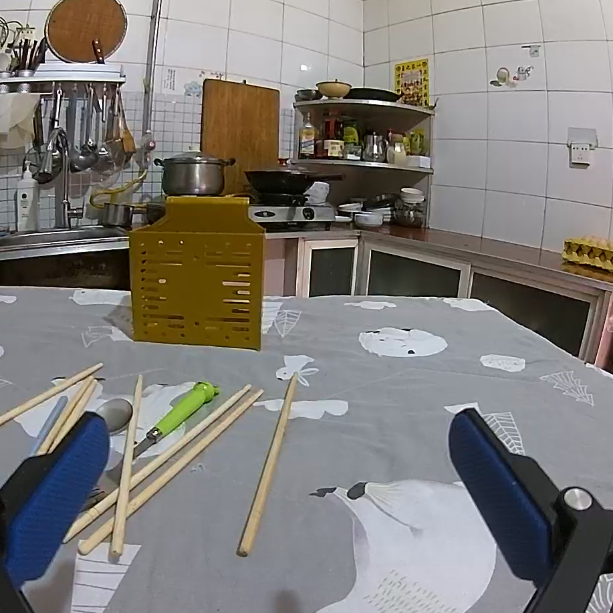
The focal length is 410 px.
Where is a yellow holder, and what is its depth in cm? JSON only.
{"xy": [199, 261], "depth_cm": 44.5}
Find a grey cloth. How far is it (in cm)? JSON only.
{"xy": [362, 599], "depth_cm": 15.6}
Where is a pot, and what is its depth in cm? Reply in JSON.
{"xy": [195, 173], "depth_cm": 147.5}
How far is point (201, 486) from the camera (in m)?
0.238
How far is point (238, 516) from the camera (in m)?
0.214
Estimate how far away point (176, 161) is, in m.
1.465
